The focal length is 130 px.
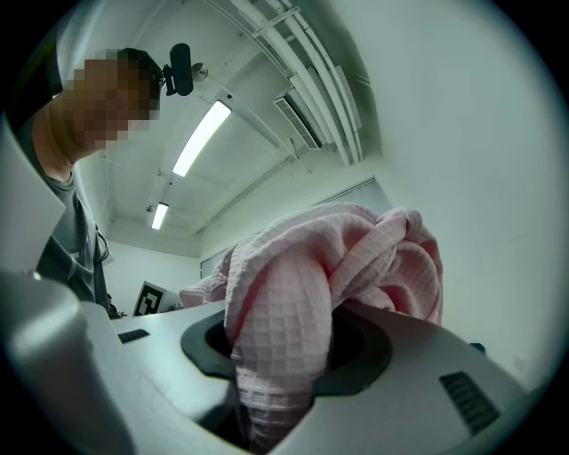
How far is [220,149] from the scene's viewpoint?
1.977 meters

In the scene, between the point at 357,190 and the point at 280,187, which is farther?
the point at 280,187

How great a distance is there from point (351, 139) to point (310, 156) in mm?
1030

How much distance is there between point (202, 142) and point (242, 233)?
2.124 metres

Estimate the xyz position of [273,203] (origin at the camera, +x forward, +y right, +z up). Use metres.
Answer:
(2.689, -0.261, 0.493)

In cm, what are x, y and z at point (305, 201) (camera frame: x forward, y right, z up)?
(223.6, 32.5, 44.1)

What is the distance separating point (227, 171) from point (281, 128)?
4.433 feet

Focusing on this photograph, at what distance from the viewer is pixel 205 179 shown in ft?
8.086

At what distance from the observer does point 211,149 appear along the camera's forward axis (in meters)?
1.917

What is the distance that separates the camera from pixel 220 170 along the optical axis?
239.2 centimetres

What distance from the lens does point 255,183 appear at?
309.4 cm

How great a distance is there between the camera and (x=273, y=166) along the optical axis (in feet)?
8.191

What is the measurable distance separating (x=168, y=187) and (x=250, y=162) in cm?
185.3

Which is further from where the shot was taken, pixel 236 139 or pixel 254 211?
pixel 254 211

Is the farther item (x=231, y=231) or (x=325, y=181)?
(x=231, y=231)

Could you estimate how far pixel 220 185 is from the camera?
2.731 metres

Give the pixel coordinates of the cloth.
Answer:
(294, 275)

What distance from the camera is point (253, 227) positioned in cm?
285.4
